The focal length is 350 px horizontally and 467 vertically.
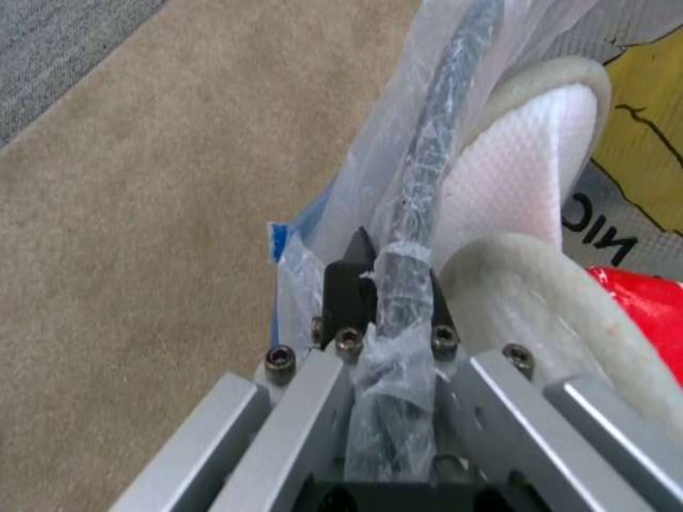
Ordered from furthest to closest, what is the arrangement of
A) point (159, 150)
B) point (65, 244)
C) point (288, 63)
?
point (288, 63) → point (159, 150) → point (65, 244)

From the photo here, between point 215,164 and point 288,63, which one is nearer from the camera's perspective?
point 215,164

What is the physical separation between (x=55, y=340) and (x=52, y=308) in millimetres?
27

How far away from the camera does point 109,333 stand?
0.37 metres

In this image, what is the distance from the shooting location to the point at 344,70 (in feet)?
1.91

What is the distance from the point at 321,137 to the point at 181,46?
235 mm

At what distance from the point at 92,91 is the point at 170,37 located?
126 millimetres

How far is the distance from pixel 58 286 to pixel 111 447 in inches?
5.72

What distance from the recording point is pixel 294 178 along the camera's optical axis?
1.588 feet

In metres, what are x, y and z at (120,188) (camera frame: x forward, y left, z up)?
(0.423, 0.269, 0.063)

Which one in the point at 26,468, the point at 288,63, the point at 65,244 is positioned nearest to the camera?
the point at 26,468

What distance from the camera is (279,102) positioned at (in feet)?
1.72

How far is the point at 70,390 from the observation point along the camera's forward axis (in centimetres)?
34.2

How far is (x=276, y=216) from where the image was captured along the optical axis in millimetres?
457

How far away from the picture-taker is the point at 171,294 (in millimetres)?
394

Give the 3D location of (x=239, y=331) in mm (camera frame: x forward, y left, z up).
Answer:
(397, 115, -62)

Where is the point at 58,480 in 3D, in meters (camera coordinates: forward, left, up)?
(0.316, 0.258, -0.153)

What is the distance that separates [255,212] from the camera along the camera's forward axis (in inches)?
17.79

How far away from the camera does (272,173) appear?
47.9cm

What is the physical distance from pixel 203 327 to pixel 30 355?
0.535ft

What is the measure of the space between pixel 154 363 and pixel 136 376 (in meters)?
0.02

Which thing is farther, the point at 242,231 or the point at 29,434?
the point at 242,231

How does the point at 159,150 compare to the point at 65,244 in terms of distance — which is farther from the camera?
the point at 159,150
